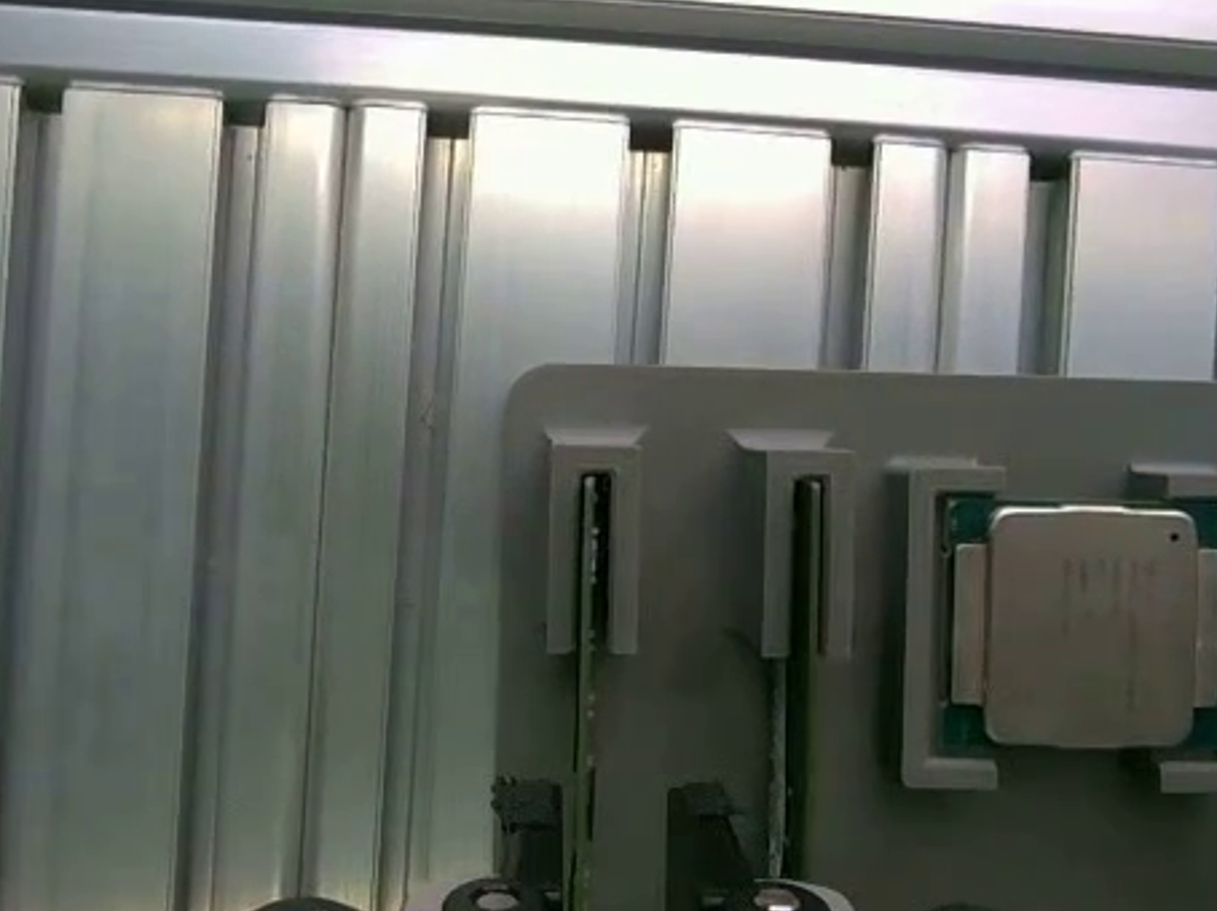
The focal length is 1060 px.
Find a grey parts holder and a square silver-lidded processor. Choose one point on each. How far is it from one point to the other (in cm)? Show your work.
Grey parts holder: at (1199, 864), depth ≈ 20.0 cm
Square silver-lidded processor: at (1092, 582), depth ≈ 18.7 cm
Difference in the image plane ≈ 6.3 cm
Depth difference = 20.0 - 18.7 = 1.3 cm
Straight-line distance = √(difference in the image plane² + depth difference²) = √(6.3² + 1.3²) = 6.4 cm
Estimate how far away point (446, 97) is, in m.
0.207
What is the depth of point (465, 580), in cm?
20.3
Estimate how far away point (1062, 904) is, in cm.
19.9
